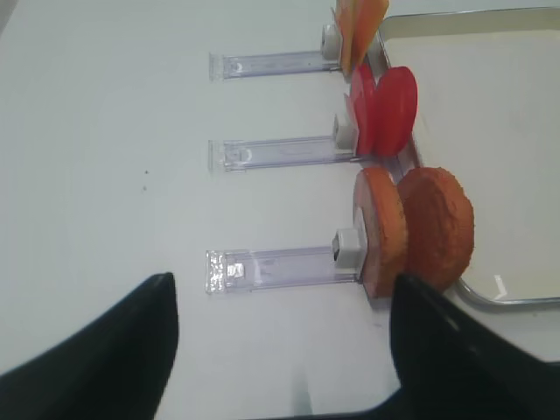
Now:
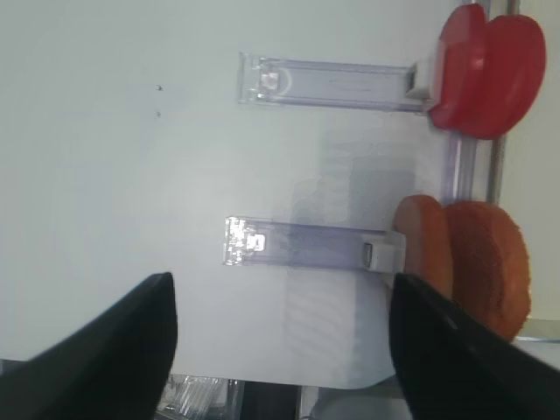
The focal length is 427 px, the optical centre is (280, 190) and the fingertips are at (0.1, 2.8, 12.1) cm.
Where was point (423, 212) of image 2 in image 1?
[371, 180]
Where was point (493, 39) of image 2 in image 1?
[382, 86]
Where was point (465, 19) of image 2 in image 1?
[359, 78]
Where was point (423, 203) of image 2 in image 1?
[371, 173]
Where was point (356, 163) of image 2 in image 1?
[312, 201]
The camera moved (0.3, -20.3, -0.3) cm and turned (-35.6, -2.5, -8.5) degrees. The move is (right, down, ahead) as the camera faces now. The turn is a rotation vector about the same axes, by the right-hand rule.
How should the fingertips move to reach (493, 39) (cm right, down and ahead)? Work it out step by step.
Match in image 1: (382, 86)
Lens distortion: small
Corrected for the turn = (382, 86) rotated by (35.6, 2.5, 8.5) degrees = (504, -278)
Parallax in y = -278 - 39 = -317 px
Pixels from centre = -278 - 190 = -468 px
Depth = (focal length * move down - pixels from centre * move ahead) / parallax = (427 * (-20.3) - (-468) * (-0.3)) / (-317) = (-8668.1 - 140.4) / (-317) = -8808.5 / (-317) = 27.8 cm
Right of the camera: about 13.7 cm
Down from the camera: about -9.7 cm
Offset = (right, down, depth) - fingertips = (13.7, -9.7, 27.8) - (0.1, 2.8, 12.1) = (13.6, -12.5, 15.7) cm
If I closed now, would that point be between the fingertips? no
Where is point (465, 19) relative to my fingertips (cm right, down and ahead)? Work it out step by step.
Match in image 1: (359, 78)
Lens distortion: small
Corrected for the turn = (359, 78) rotated by (35.6, 2.5, 8.5) degrees = (475, -301)
Parallax in y = -301 - 19 = -320 px
Pixels from centre = -301 - 190 = -491 px
Depth = (focal length * move down - pixels from centre * move ahead) / parallax = (427 * (-20.3) - (-491) * (-0.3)) / (-320) = (-8668.1 - 147.3) / (-320) = -8815.4 / (-320) = 27.5 cm
Right of the camera: about 11.7 cm
Down from the camera: about -10.9 cm
Offset = (right, down, depth) - fingertips = (11.7, -10.9, 27.5) - (0.1, 2.8, 12.1) = (11.6, -13.7, 15.4) cm
If I closed now, would that point be between the fingertips? no
